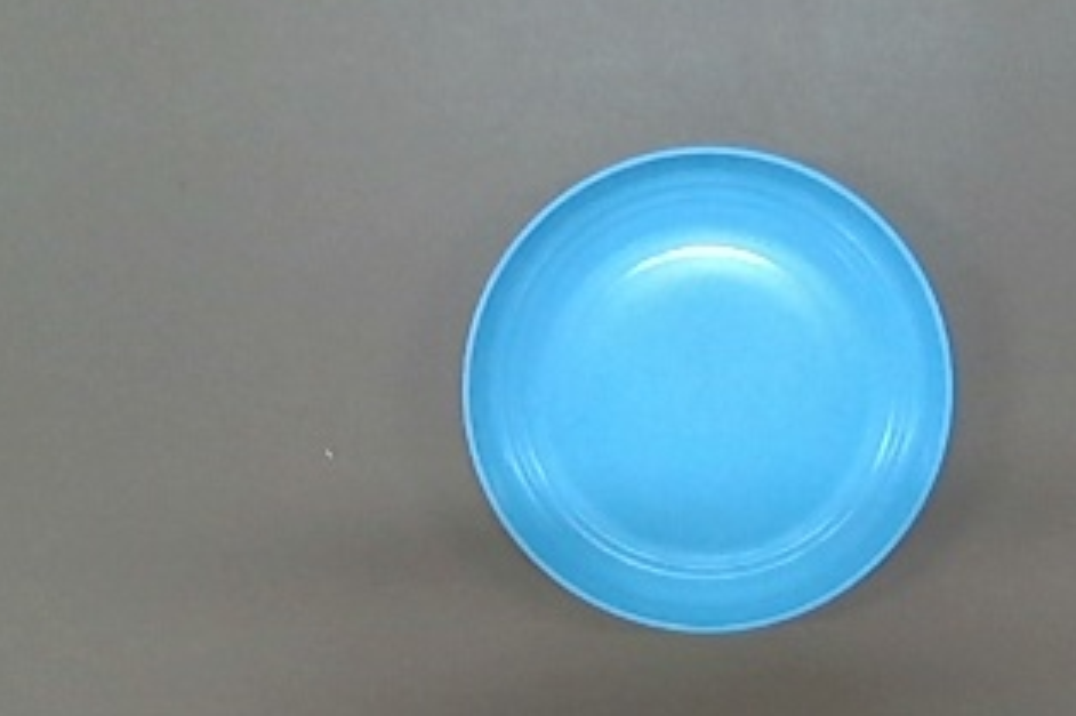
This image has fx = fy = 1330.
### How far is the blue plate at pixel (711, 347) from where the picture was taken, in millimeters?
approx. 550 millimeters

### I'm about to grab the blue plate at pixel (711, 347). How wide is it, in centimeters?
approx. 19.6 centimeters

